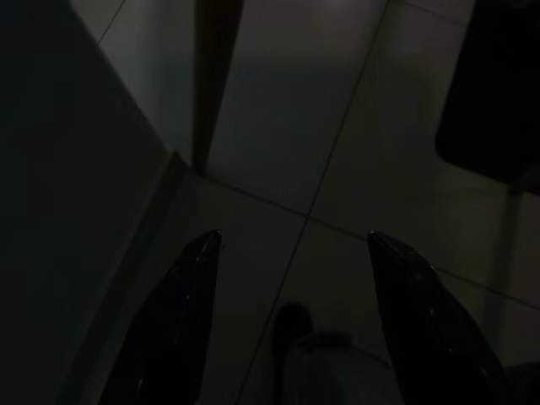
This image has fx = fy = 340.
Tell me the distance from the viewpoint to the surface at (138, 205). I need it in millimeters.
Somewhere near 597mm.
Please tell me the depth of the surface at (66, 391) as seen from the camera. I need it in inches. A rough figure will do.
Close to 22in.
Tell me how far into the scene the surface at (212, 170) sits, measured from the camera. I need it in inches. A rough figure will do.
Looks like 28in.
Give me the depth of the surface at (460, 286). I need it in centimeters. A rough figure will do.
Looks like 68cm.
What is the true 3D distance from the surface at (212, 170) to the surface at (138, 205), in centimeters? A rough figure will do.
Roughly 18cm.
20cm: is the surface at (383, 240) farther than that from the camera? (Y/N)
N
